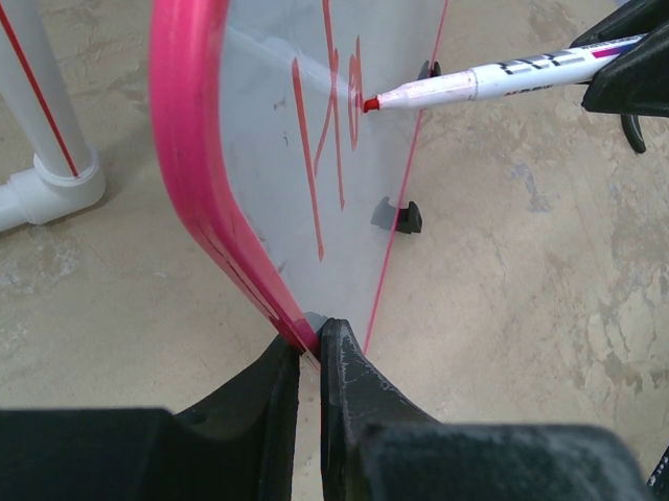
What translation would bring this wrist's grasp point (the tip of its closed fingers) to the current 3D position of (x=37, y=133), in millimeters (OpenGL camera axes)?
(-141, 83, -73)

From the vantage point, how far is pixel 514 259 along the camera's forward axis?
16.08 inches

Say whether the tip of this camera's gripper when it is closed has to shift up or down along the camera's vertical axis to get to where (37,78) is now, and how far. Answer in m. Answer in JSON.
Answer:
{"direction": "up", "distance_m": 0.098}

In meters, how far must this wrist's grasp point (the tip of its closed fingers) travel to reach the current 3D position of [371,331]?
0.20

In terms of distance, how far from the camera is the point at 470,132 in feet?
1.44

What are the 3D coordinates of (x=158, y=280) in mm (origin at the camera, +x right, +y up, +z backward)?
(-119, -20, -304)

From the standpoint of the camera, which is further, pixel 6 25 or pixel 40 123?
pixel 40 123

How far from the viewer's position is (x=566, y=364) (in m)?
0.39

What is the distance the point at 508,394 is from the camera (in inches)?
14.32

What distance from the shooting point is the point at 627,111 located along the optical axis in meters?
0.14

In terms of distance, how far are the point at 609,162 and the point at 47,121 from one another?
20.77 inches

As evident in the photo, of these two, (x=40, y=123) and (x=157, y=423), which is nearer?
(x=157, y=423)

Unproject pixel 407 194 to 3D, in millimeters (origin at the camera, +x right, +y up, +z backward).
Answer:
(64, 49, -392)

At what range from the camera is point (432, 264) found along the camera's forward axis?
1.243 feet

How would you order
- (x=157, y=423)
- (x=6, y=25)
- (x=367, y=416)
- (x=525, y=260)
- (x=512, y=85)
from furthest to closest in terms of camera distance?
1. (x=525, y=260)
2. (x=6, y=25)
3. (x=512, y=85)
4. (x=367, y=416)
5. (x=157, y=423)

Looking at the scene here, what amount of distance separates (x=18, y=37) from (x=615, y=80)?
0.677 ft

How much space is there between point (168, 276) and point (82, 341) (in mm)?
65

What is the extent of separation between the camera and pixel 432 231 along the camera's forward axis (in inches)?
15.33

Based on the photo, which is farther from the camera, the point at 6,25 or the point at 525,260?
the point at 525,260

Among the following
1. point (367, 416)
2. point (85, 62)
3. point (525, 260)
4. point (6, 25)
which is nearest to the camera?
point (367, 416)

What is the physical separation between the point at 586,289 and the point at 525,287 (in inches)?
2.94

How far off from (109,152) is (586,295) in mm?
430

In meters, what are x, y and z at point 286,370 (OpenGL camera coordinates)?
(-0.010, -0.026, -0.099)

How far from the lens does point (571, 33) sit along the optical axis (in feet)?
1.79

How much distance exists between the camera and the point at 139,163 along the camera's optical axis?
32.5 cm

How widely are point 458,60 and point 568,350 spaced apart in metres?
0.31

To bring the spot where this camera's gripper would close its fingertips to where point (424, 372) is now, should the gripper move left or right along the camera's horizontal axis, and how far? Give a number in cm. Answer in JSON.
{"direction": "right", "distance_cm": 7.6}
